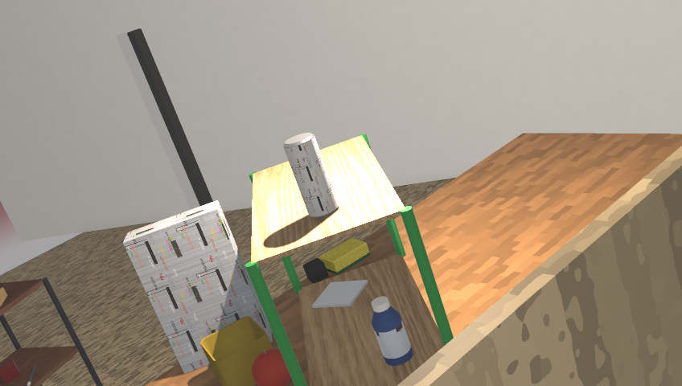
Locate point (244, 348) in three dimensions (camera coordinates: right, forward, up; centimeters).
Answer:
(-17.9, 135.3, -28.8)

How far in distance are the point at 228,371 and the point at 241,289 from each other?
17.8 centimetres

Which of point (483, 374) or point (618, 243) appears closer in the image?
point (483, 374)

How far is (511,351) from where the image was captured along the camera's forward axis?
19.80 inches

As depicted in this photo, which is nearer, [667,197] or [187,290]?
[667,197]

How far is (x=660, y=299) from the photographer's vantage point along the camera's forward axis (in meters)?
0.62

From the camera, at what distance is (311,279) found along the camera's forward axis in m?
1.70

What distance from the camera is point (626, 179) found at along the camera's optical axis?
65.65 inches

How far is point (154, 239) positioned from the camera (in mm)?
1408

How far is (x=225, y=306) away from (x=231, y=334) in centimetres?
5.7

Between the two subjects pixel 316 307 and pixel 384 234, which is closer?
pixel 316 307

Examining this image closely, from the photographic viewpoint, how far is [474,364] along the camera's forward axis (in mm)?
481

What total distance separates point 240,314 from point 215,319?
0.05 meters

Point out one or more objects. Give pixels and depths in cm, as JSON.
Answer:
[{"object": "bottle", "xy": [390, 333], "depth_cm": 124.6}, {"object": "box", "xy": [194, 279], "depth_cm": 144.3}, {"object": "tile", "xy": [340, 293], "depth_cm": 157.5}, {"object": "block", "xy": [315, 270], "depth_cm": 168.9}]

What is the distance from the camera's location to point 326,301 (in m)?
1.56

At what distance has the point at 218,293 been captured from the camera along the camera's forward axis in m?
1.46

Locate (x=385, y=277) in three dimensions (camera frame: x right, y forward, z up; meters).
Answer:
(0.097, 1.593, -0.183)

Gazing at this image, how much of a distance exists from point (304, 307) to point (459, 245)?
0.37m
